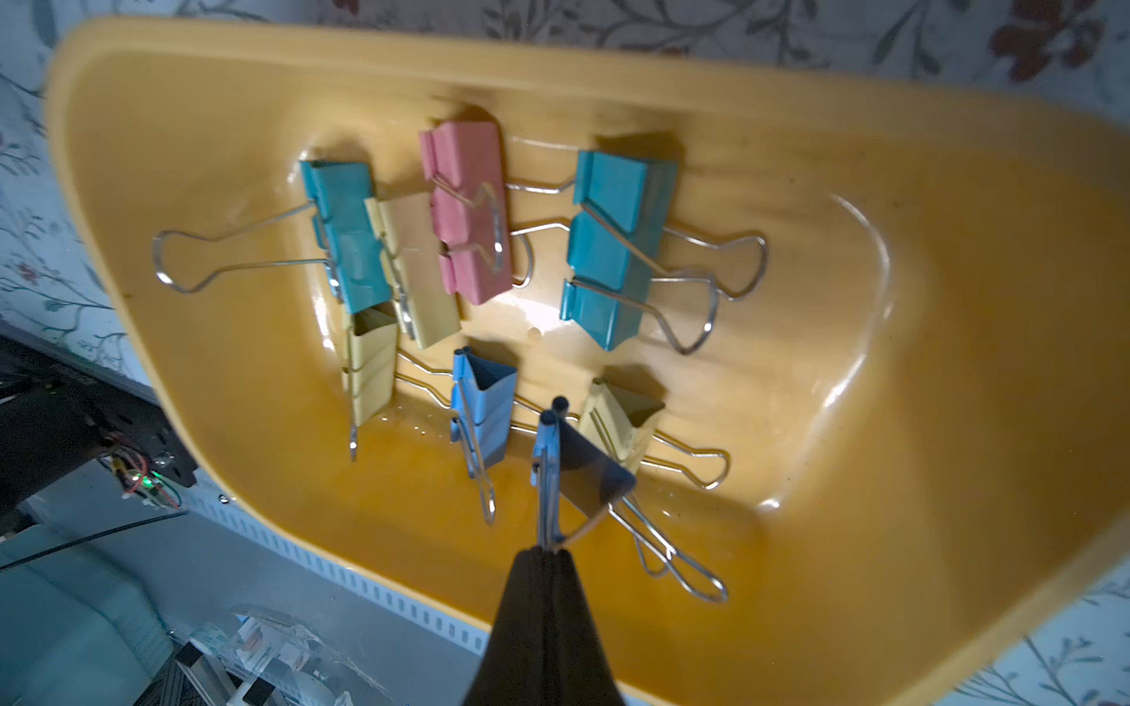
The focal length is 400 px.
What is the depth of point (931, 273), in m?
0.102
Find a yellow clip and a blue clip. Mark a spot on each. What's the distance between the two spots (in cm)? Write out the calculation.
Yellow clip: pixel (398, 216), depth: about 12.9 cm
Blue clip: pixel (339, 182), depth: about 13.7 cm
Offset in the image plane: about 2.7 cm
Depth offset = 13.7 - 12.9 = 0.8 cm
Total distance = sqrt(offset in the image plane^2 + depth offset^2) = sqrt(2.7^2 + 0.8^2) = 2.8 cm
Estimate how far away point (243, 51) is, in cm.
7.3
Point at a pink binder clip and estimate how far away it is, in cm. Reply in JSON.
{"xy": [461, 150], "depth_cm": 11.3}
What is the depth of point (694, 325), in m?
0.134
